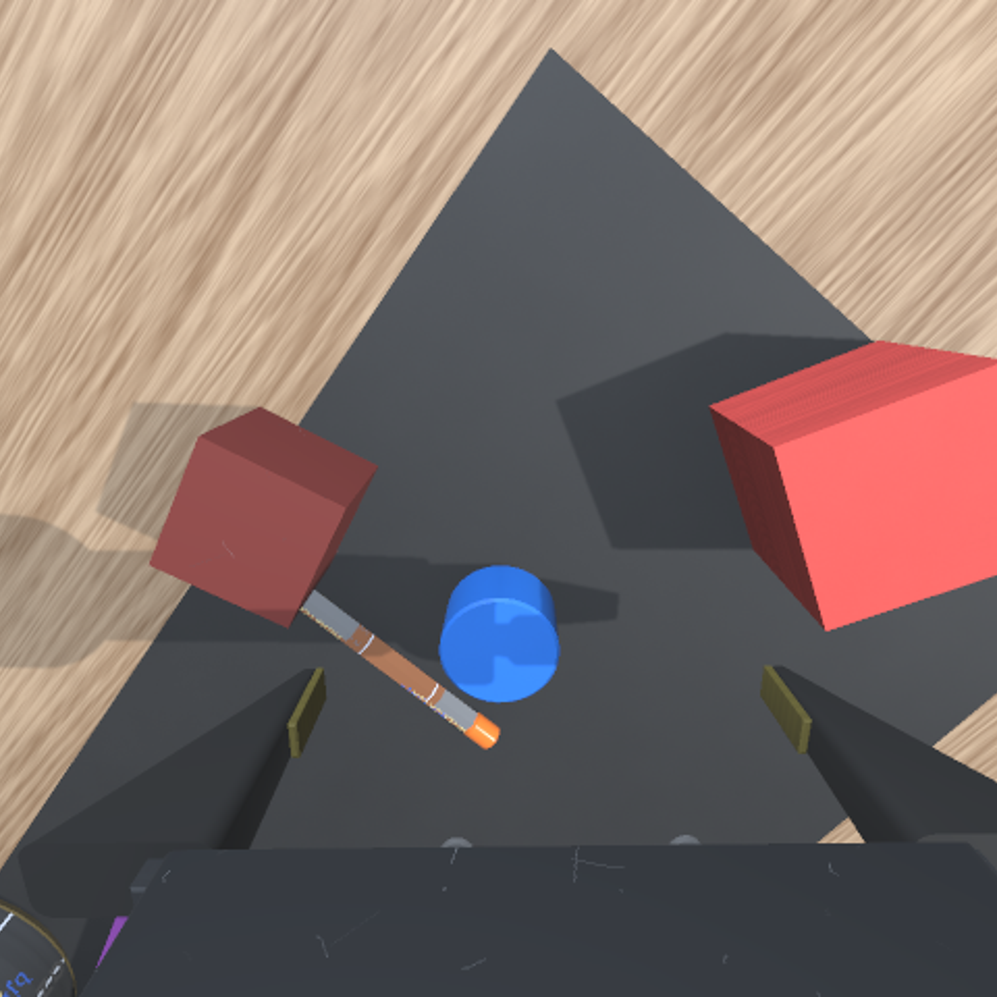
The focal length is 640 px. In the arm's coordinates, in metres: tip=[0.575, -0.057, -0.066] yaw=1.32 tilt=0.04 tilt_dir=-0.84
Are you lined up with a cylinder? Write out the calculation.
Cylinder: at (499, 634)
Where the gripper would land: (542, 644)
Offset right in the picture ~ -0.012 m
Offset up in the picture ~ 0.002 m
Picture right, in the arm's axes = (cos(yaw), sin(yaw)) = (cos(1.32), sin(1.32)) = (0.248, 0.969)
Picture up, in the arm's axes = (-sin(yaw), cos(yaw)) = (-0.969, 0.248)
Move = offset right * picture right + offset up * picture up = -0.012 * (0.248, 0.969) + 0.002 * (-0.969, 0.248) = (-0.005, -0.011) m
Target = tip + move = (0.575, -0.057) + (-0.005, -0.011) = (0.570, -0.068) m
Length of the move = sqrt((-0.005)**2 + (-0.011)**2) = 0.012 m
Lined up (within 0.02 m)? 0.012 < 0.02, so yes
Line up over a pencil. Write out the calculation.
Pencil: at (401, 669)
Where the gripper would land: (542, 644)
Offset right in the picture ~ -0.042 m
Offset up in the picture ~ -0.019 m
Picture right, in the arm's axes = (cos(yaw), sin(yaw)) = (cos(1.32), sin(1.32)) = (0.248, 0.969)
Picture up, in the arm's axes = (-sin(yaw), cos(yaw)) = (-0.969, 0.248)
Move = offset right * picture right + offset up * picture up = -0.042 * (0.248, 0.969) + (-0.019) * (-0.969, 0.248) = (0.008, -0.045) m
Target = tip + move = (0.575, -0.057) + (0.008, -0.045) = (0.583, -0.102) m
Length of the move = sqrt(0.008**2 + (-0.045)**2) = 0.046 m
Lined up already (within 0.02 m)? 0.046 >= 0.02, so no
